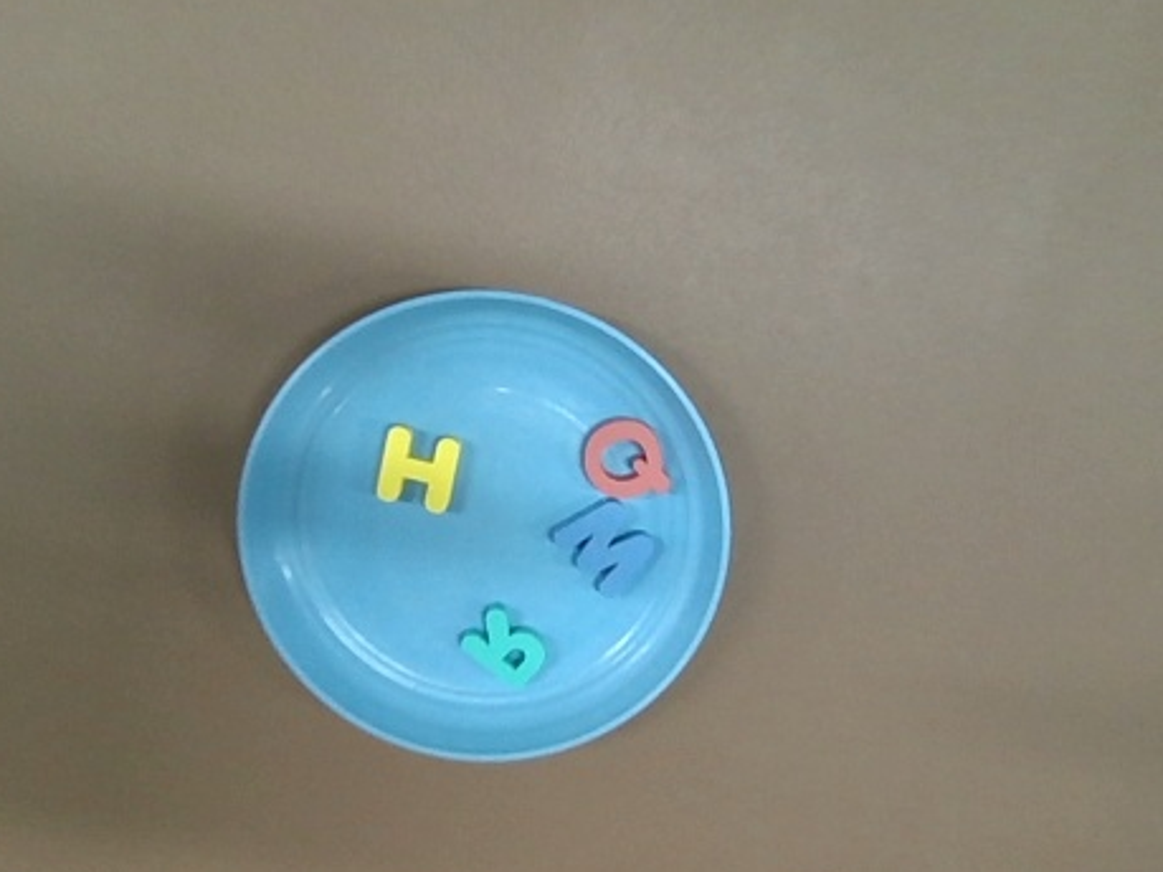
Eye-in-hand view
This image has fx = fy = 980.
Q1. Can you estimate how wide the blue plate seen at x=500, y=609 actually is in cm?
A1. 19.5 centimeters.

